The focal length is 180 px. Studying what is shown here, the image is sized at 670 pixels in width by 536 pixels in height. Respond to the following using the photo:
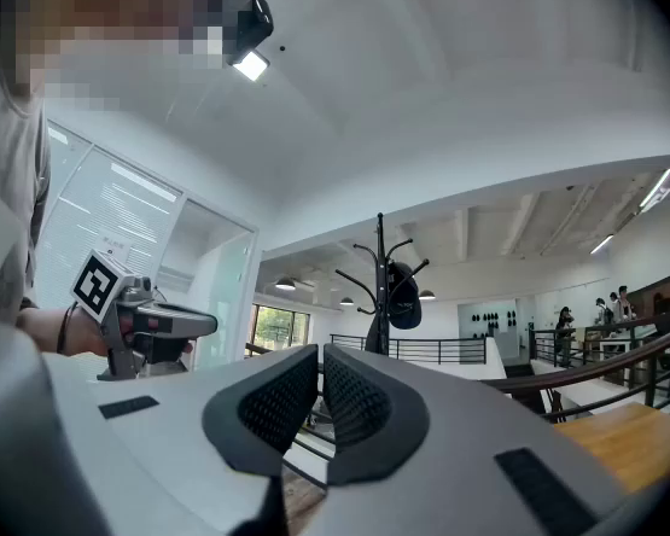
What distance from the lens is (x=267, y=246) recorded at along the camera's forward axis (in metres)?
2.106

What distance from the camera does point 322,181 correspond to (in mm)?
1928

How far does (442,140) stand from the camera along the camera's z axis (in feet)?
3.868

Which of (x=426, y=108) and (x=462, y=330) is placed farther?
(x=462, y=330)

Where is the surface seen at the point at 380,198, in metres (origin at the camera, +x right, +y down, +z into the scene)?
(0.365, -0.543, 1.361)

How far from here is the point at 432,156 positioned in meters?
1.192

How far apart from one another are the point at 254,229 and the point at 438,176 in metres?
1.933

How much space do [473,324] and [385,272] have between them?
6132 mm

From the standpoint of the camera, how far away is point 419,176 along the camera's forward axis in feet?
3.977

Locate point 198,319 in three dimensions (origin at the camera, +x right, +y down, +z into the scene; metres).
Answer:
(-0.161, 0.063, 0.181)

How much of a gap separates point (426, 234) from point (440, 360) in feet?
12.026

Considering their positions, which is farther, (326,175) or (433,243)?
(433,243)

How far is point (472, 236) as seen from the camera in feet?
12.019

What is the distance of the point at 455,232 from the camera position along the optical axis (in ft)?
11.794

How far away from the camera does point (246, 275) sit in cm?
185.9

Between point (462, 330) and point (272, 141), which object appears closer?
point (272, 141)

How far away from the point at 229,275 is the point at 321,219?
1286mm

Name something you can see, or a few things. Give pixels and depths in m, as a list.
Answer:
- black cap (403,295): 0.695 m
